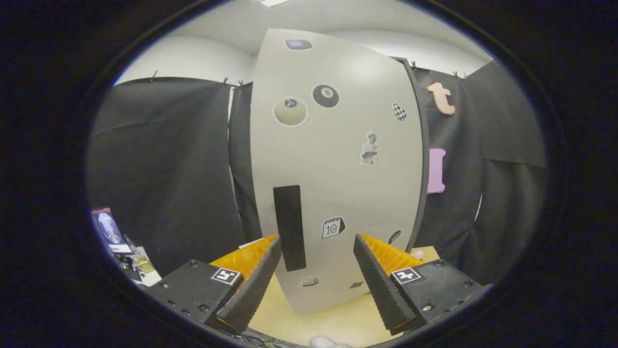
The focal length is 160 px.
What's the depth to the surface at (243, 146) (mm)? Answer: 1002 millimeters.
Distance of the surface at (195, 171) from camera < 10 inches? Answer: Nope.
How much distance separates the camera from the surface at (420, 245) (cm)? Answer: 93.1 centimeters.
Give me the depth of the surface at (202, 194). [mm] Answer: 887 millimeters.
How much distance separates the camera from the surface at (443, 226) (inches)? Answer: 32.9 inches.
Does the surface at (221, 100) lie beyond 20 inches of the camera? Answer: Yep.
